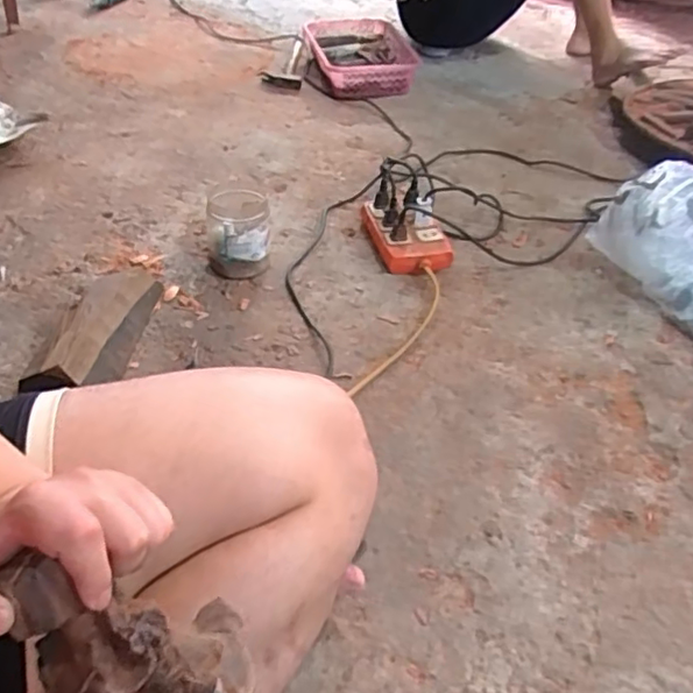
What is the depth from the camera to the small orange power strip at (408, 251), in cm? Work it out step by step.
Opposite edges: (362, 228), (454, 253)
True size across the line of sight: about 15.4 cm
Size in pixels = sqrt((454 - 362)^2 + (253 - 228)^2) = 95 px
Focal length: about 670 px
Distance = focal length * true size / size in pixels = 670 * 15.4 / 95 = 108.6 cm
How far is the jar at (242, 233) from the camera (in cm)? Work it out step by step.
Opposite edges: (238, 188), (238, 280)
True size across the line of sight: about 13.7 cm
Size in pixels = 280 - 188 = 92 px
Distance = focal length * true size / size in pixels = 670 * 13.7 / 92 = 99.8 cm
